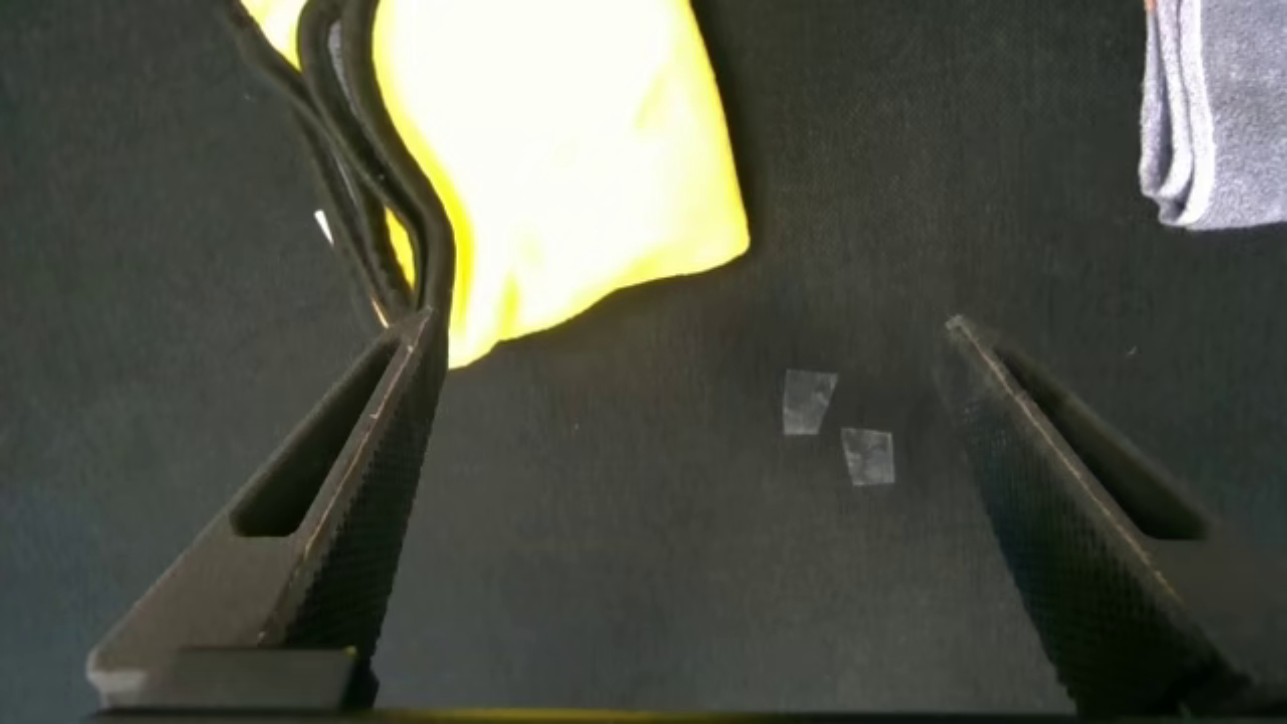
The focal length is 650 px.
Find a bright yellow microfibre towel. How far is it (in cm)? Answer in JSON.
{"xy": [552, 97], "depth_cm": 21.0}
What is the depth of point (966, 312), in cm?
25.5
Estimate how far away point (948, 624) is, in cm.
29.4
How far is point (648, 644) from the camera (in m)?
0.317
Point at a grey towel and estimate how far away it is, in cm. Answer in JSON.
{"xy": [1213, 113], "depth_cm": 22.1}
